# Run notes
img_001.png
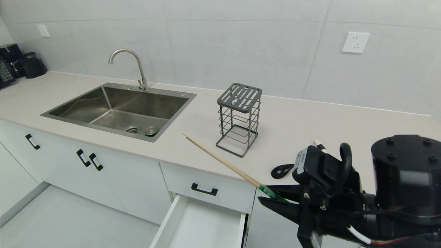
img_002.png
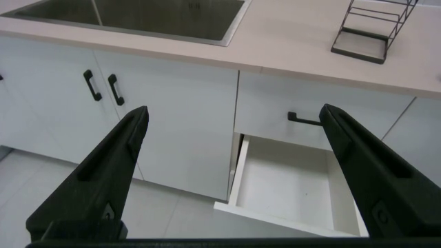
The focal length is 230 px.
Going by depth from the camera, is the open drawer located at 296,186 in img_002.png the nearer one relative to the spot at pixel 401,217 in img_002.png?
no
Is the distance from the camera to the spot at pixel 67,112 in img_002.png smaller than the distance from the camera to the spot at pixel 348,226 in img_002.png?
no
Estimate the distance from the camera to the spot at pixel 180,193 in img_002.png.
approximately 1.080 meters
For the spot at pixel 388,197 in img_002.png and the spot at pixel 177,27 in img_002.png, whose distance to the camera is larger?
the spot at pixel 177,27 in img_002.png
